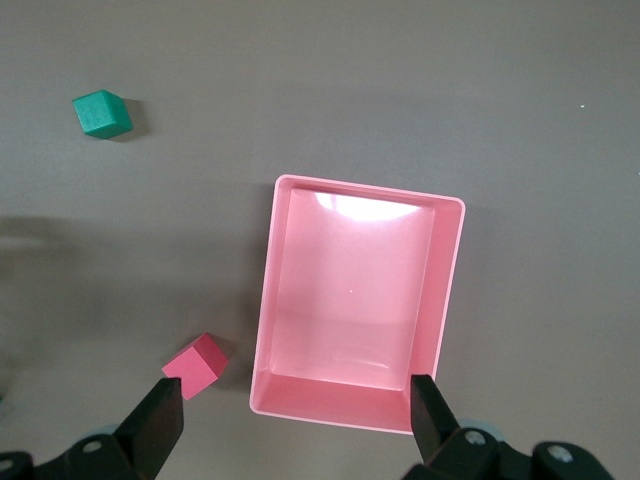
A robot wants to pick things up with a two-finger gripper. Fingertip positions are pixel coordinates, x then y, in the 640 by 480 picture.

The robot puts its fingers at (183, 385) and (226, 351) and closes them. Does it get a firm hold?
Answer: Yes

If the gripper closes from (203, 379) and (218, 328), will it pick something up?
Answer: No

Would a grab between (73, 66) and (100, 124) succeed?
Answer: No

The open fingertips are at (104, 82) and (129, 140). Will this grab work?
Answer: Yes

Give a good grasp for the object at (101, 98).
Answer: [[85, 92], [123, 141]]

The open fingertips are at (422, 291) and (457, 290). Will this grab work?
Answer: Yes

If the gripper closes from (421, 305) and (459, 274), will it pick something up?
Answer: Yes

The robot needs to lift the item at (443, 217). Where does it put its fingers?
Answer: [[422, 277], [463, 274]]

